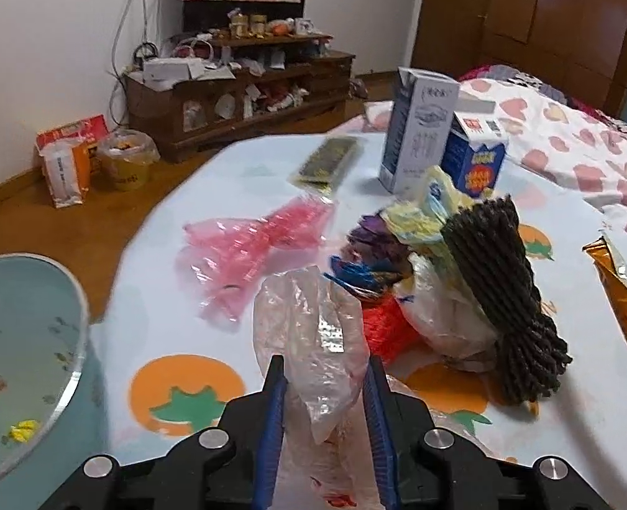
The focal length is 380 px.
Am I right that point (x=71, y=269) is closer to the camera than point (x=58, y=150), or not?
=> Yes
Guess how far point (x=501, y=386) is from the lens. Round it.
=> 21 centimetres
Between point (x=48, y=358) and point (x=4, y=242), how far is it? Round it.
=> 128 centimetres
